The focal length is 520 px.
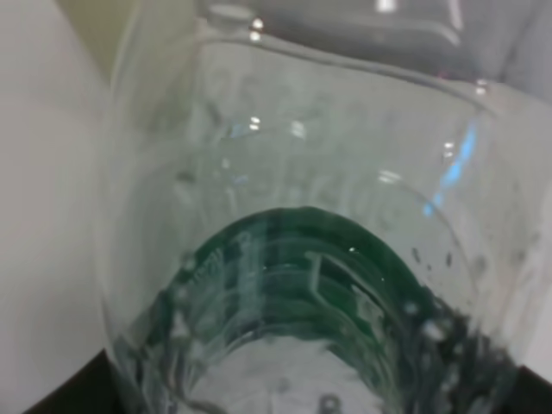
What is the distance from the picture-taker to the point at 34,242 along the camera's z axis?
0.279 metres

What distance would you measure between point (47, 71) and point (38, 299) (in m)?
0.150

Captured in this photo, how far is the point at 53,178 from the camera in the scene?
0.972 feet

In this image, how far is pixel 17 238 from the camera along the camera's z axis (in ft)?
0.917

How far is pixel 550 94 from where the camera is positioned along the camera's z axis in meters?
0.336

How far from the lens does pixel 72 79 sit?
32.8 cm

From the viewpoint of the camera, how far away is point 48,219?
0.285 meters

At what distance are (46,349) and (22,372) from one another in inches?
0.54

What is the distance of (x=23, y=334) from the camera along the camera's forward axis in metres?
0.257

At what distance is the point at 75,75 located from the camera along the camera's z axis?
1.080 feet

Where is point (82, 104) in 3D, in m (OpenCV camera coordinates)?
(-0.117, -0.064, 0.319)

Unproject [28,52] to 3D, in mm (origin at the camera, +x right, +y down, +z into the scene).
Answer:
(-158, -102, 338)

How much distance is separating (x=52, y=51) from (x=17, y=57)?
0.022 m

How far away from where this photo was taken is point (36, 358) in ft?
0.826

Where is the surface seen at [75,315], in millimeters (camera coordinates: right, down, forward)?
(-99, 52, 262)
